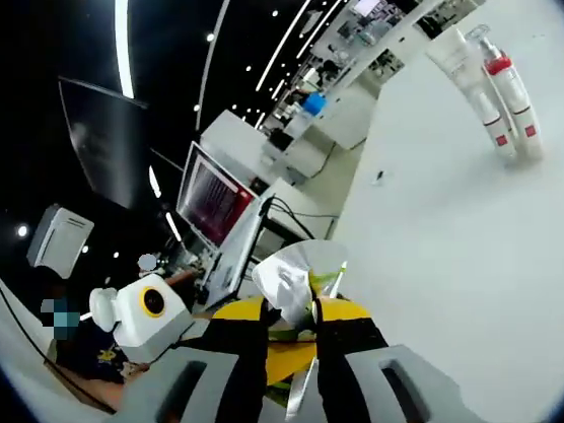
[request] Which of the two, the spot at <311, 32> or the spot at <407, 188>, is further from the camera?
[reply] the spot at <311, 32>
[request] What depth does the camera see the spot at <355, 30> at? Give it in m.
[reply] 3.60 metres
[request] Estimate the depth separation of the spot at <302, 178> relative to the spot at <302, 200>. Give it in m.
[reply] 2.22 metres
